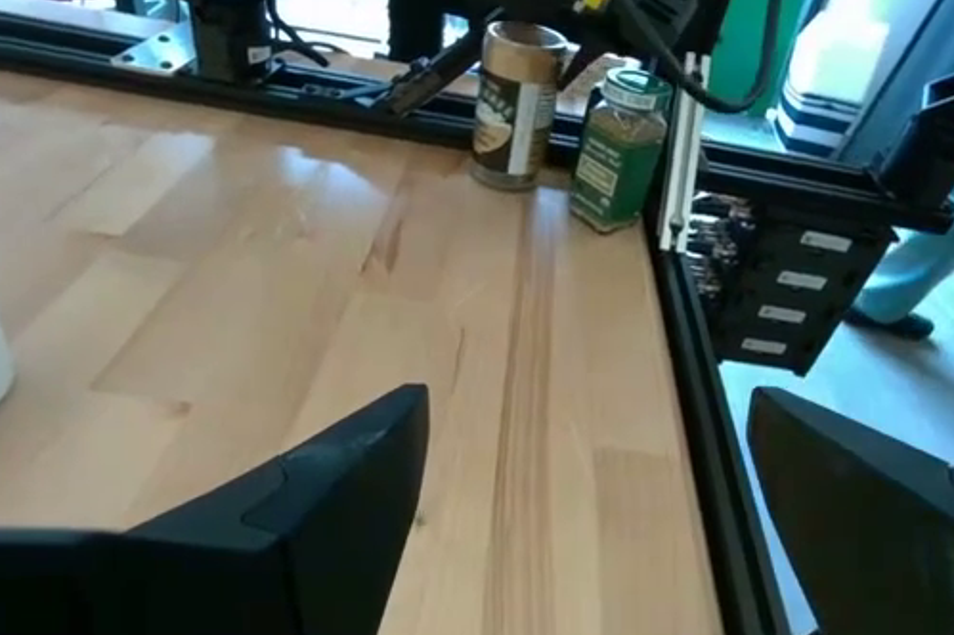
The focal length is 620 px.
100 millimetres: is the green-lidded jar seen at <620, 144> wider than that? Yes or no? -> No.
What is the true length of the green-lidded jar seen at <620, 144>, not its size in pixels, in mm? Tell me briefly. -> That's around 111 millimetres.
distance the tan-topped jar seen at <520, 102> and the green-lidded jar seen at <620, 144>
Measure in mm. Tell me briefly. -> Estimated: 77 millimetres.
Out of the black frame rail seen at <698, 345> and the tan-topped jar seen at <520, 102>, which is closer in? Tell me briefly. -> That would be the black frame rail.
